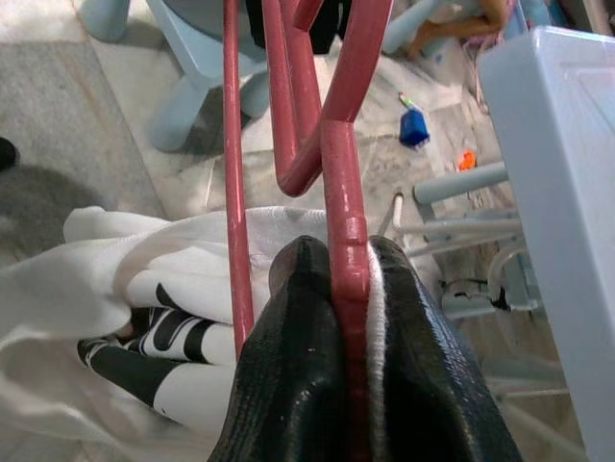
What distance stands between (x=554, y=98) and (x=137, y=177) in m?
0.759

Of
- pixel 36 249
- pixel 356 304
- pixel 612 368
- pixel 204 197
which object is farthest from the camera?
pixel 204 197

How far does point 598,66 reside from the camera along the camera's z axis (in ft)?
1.086

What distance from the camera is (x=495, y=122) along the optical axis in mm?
291

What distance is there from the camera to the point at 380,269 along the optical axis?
0.229 ft

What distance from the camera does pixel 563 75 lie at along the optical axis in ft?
0.918

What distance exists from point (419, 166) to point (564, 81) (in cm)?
106.5

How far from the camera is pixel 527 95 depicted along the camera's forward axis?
0.271 m

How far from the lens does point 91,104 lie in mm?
785

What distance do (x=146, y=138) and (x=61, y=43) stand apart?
0.235 metres

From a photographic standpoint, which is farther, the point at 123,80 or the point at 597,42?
the point at 123,80

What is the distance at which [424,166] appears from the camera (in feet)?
4.382

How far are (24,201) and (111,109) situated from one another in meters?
0.250

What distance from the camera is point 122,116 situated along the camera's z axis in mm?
814

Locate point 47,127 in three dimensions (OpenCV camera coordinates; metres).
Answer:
(-0.496, -0.189, 0.734)

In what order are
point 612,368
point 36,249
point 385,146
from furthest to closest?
point 385,146 → point 36,249 → point 612,368

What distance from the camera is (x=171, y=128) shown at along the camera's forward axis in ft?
2.558

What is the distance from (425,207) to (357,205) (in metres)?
1.281

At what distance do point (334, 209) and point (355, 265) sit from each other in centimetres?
1.1

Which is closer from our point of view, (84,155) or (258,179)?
(84,155)

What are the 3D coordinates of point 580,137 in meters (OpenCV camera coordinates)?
(0.200, -0.066, 0.283)

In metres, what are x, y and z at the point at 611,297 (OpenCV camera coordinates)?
(0.212, 0.049, 0.270)

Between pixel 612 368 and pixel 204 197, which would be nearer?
pixel 612 368
